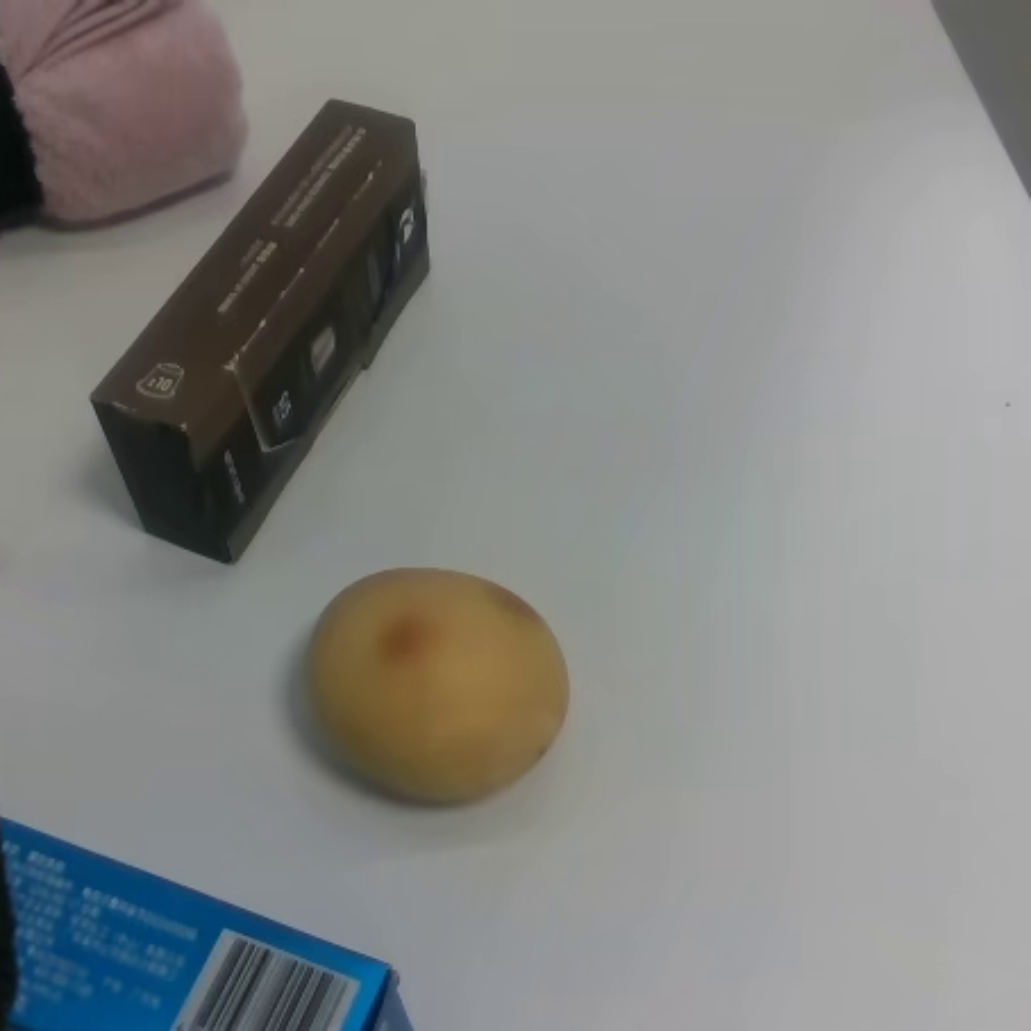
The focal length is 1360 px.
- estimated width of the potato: 76 millimeters
